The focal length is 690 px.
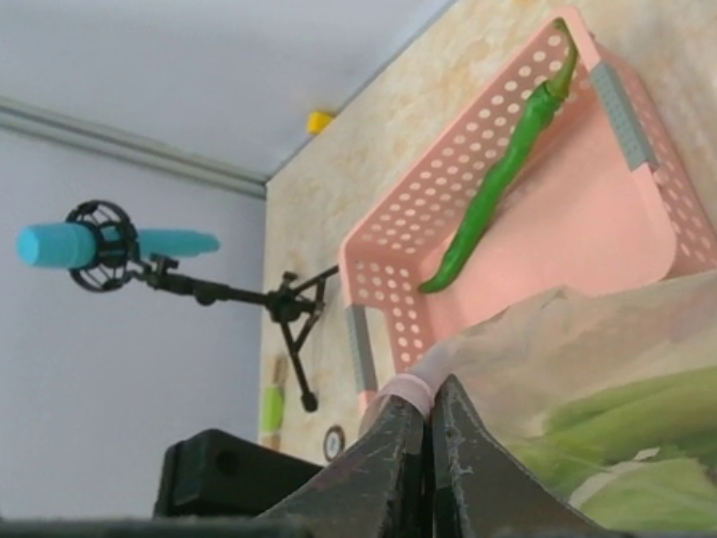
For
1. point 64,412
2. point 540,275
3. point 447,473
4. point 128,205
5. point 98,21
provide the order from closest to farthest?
point 447,473 < point 540,275 < point 98,21 < point 64,412 < point 128,205

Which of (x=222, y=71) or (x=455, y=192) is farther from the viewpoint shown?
(x=222, y=71)

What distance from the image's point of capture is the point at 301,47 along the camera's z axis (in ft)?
2.71

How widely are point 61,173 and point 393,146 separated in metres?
0.47

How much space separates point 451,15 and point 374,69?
157 millimetres

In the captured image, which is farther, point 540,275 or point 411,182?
point 411,182

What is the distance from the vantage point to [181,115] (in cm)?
95.5

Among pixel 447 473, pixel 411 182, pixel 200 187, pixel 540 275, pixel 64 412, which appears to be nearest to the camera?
pixel 447 473

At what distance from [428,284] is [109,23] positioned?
47.4 cm

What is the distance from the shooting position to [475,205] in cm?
55.8

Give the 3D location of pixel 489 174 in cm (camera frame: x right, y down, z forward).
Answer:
(10.3, -7.4, 53.4)

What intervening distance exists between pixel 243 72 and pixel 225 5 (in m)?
0.11

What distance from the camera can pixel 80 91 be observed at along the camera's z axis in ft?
3.00

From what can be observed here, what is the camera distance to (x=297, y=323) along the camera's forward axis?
0.82m

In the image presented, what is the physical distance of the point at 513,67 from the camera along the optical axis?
1.561 ft

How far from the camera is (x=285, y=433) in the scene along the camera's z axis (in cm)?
83.7

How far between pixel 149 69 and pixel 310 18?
8.60 inches

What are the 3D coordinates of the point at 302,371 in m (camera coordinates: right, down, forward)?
(-0.059, 0.114, 0.779)

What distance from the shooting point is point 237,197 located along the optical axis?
1088 mm

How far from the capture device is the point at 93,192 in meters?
0.97

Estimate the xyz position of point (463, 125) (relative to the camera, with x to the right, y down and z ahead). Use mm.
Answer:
(80, -107, 514)

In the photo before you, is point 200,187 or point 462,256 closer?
point 462,256

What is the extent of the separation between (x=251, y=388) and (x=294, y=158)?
0.33 metres
